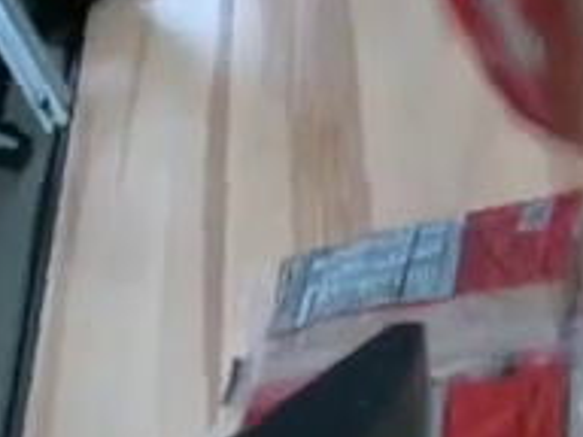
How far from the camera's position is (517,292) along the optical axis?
360 mm

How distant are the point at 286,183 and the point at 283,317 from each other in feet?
0.27

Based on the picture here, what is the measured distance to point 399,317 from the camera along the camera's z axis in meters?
0.40

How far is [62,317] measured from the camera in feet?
1.89

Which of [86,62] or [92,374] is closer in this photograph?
[92,374]

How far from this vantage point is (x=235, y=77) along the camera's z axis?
571mm

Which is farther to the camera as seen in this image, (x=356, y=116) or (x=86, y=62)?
(x=86, y=62)

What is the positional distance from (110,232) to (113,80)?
0.406ft

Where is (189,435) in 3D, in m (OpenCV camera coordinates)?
(-0.042, 0.096, 0.461)

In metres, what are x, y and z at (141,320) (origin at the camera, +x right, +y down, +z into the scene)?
(-0.071, 0.051, 0.526)

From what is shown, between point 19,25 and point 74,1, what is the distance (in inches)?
2.54

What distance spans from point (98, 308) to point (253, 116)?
0.13 metres

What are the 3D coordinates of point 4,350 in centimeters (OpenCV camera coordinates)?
(-15.2, 7.3, 59.5)

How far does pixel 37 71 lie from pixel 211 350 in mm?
278

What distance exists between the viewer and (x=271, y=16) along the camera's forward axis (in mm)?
575

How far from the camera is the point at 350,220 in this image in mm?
452

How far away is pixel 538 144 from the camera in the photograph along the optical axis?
39.6 cm

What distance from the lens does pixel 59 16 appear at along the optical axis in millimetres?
729

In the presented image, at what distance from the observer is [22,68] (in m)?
0.68

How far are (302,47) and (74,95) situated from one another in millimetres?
206
